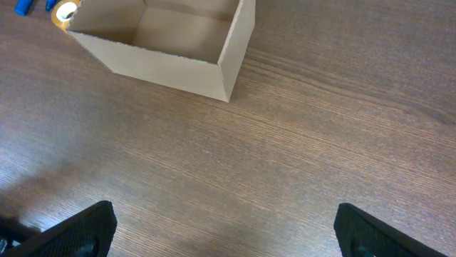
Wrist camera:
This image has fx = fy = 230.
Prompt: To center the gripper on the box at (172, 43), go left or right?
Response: left

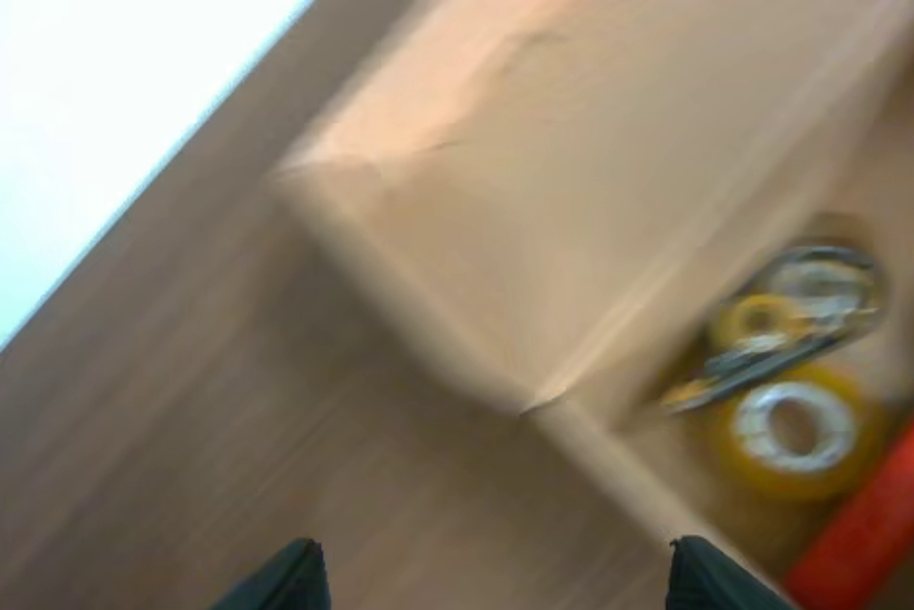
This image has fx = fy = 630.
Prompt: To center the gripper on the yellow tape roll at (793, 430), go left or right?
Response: right

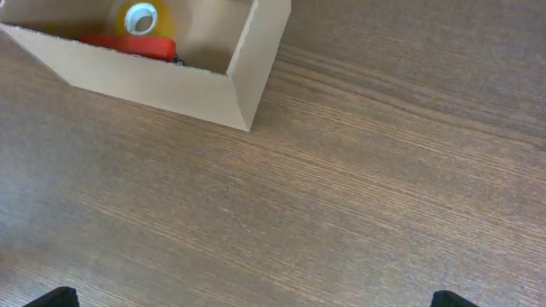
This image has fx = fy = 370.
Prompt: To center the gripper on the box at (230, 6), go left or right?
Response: left

